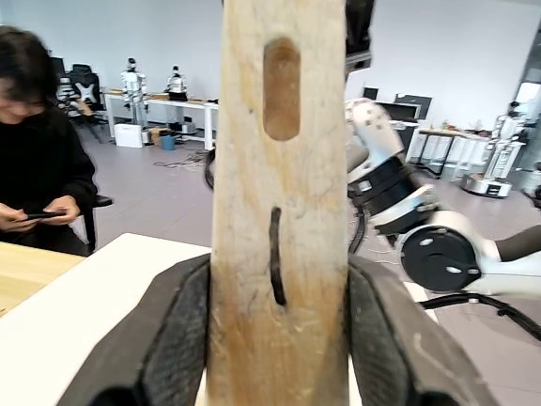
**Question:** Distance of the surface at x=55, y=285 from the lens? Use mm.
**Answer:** about 495 mm

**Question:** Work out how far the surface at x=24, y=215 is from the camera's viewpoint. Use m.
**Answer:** about 0.817 m

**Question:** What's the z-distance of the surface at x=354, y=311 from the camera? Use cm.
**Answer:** about 7.3 cm

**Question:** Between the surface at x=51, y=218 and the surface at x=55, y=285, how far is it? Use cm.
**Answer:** about 46.3 cm

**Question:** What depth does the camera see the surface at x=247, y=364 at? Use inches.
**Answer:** about 2.9 in

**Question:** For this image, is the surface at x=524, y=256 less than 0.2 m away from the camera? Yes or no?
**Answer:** no

